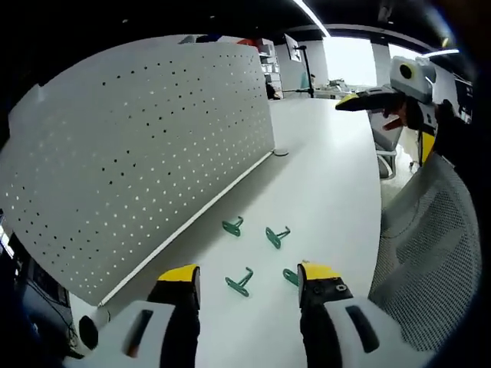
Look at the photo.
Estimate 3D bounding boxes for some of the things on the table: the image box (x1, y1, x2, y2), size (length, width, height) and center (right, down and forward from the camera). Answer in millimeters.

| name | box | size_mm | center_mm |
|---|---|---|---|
| green plastic hook | [225, 267, 253, 297] | [45, 34, 19] | [-10, 143, 212] |
| green plastic hook | [265, 226, 291, 249] | [43, 35, 22] | [52, 86, 268] |
| green plastic hook | [222, 216, 244, 237] | [40, 32, 22] | [-18, 81, 301] |

